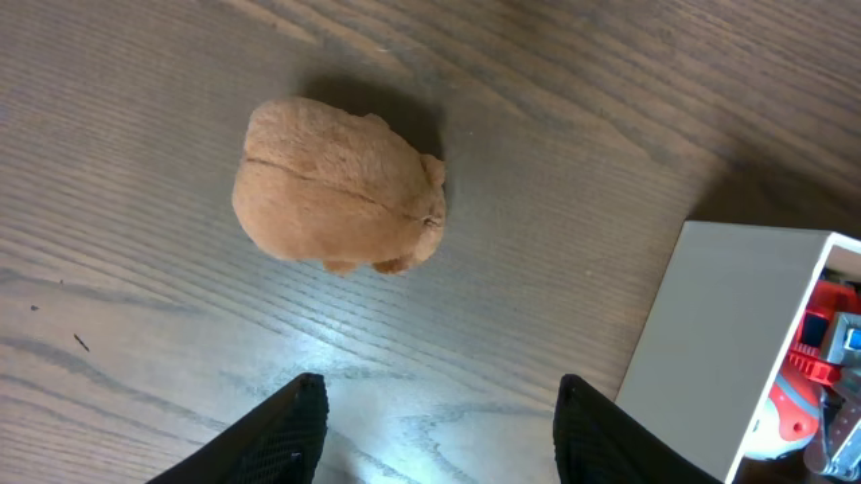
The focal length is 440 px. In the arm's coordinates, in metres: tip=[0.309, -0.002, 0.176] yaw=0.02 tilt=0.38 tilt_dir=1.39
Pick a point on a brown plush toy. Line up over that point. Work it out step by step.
Brown plush toy: pixel (339, 202)
Going straight down, the gripper lands at: (407, 271)
Error right in the picture ≈ -0.032 m
Error up in the picture ≈ 0.043 m
Picture right, in the arm's axes = (cos(yaw), sin(yaw)) = (cos(0.02), sin(0.02)) = (1.000, 0.020)
Picture up, in the arm's axes = (-sin(yaw), cos(yaw)) = (-0.020, 1.000)
Move = error right * picture right + error up * picture up = -0.032 * (1.000, 0.020) + 0.043 * (-0.020, 1.000) = (-0.033, 0.042) m
Goal = tip + move = (0.309, -0.002) + (-0.033, 0.042) = (0.276, 0.040) m
Distance to move = sqrt((-0.033)^2 + 0.042^2) = 0.053 m
Lined up to begin with (within 0.02 m)? 0.053 >= 0.02, so no
